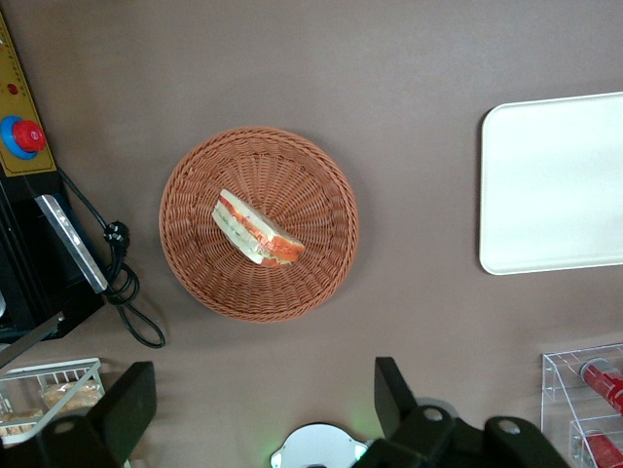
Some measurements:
If the basket at [271, 168] and the sandwich were moved into a crowded drawer, which would need the larger clear patch, the basket at [271, 168] or the sandwich? -> the basket
For the sentence 'the sandwich is ___ than the basket at [271, 168]', which word would give a correct statement, bigger or smaller? -> smaller
